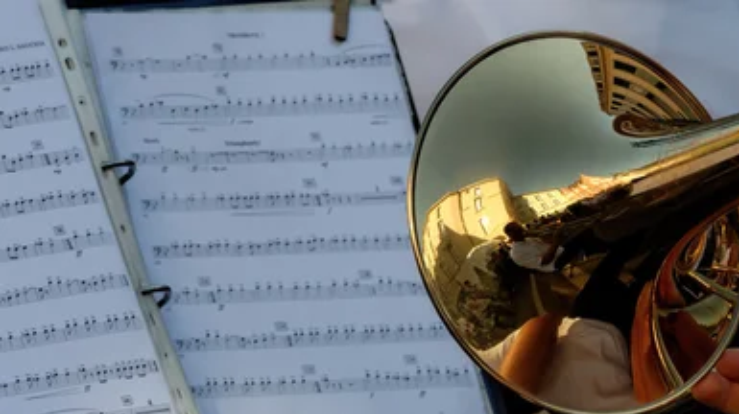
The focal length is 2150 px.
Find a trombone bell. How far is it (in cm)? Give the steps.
Location: (574, 227)
Edges: (498, 46), (647, 411)
Size in the image = √((647 − 498)² + (411 − 46)²) = 394 px
True size ≈ 21.5 cm
Depth = focal length × true size / size in the image = 2150 × 21.5 / 394 = 117.3 cm
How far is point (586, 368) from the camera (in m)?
1.20
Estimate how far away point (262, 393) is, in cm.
136.7
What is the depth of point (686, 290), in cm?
120.2
